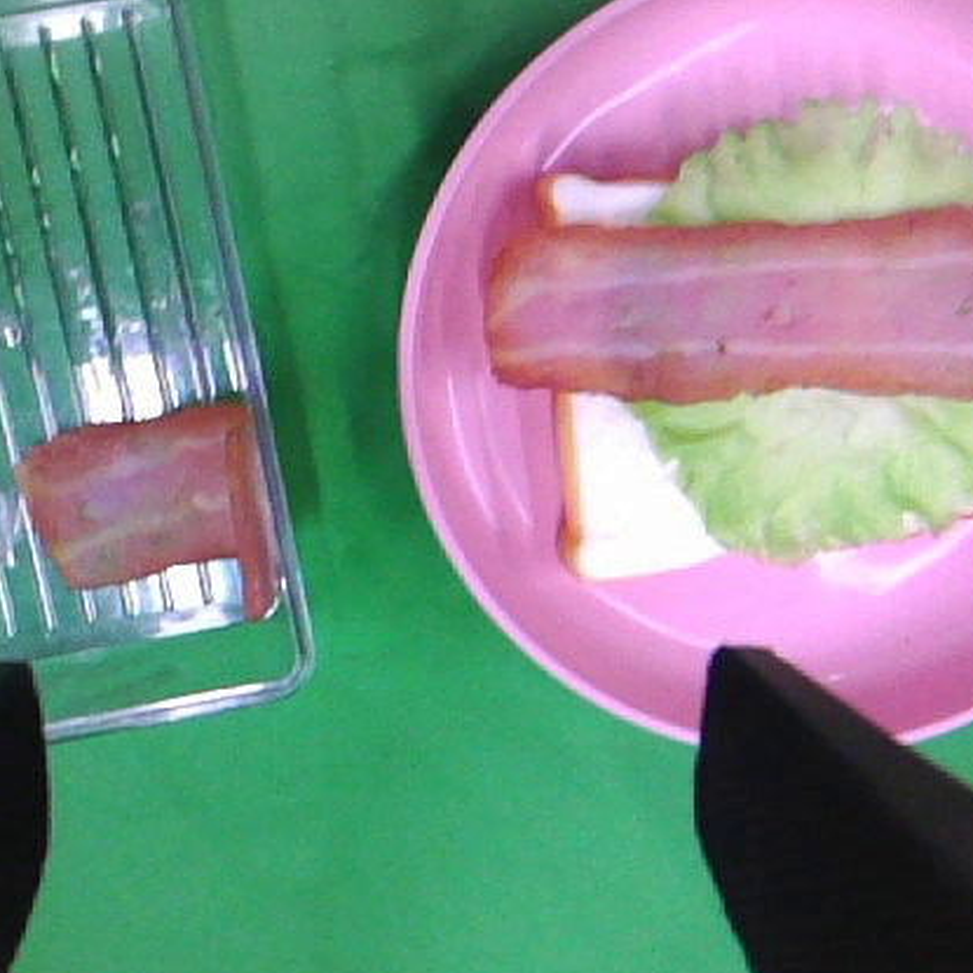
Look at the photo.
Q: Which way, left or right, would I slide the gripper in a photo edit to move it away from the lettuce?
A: left
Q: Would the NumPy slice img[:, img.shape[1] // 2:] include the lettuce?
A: yes
